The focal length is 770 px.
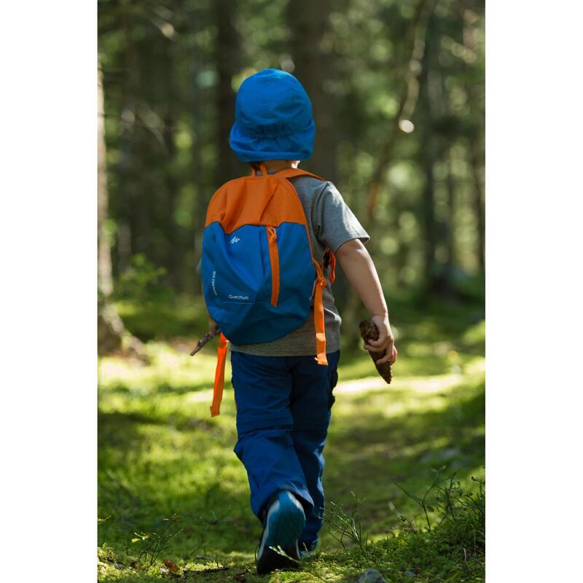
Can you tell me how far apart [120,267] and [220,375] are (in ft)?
43.0

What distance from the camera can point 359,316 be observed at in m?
12.5

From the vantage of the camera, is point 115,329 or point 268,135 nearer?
point 268,135

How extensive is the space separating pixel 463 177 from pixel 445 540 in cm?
2872

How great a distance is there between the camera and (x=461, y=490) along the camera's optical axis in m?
3.70

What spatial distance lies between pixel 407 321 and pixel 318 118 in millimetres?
5869

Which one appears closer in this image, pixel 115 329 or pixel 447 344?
pixel 115 329

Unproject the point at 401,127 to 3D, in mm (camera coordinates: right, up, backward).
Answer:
(1261, 1881, -8820)

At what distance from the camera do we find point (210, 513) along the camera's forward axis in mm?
4773

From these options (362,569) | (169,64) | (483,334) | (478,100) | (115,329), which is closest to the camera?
(362,569)

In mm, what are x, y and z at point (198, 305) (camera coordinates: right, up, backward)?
(-1657, -253, -13680)

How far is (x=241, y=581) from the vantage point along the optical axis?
3279 millimetres

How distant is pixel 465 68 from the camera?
18.9 metres

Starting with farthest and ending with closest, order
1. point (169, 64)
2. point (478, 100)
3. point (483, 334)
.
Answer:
point (169, 64) > point (478, 100) > point (483, 334)

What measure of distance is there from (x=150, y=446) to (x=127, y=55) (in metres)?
4.12

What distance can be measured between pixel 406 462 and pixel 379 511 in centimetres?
115

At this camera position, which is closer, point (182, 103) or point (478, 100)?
point (478, 100)

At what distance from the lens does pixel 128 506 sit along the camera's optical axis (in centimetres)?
477

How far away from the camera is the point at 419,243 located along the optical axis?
35531mm

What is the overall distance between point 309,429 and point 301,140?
1.35 metres

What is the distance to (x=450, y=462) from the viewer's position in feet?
18.9

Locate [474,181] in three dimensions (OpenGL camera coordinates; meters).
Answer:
(5.74, 3.47, -24.12)

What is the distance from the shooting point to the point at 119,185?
18406 mm
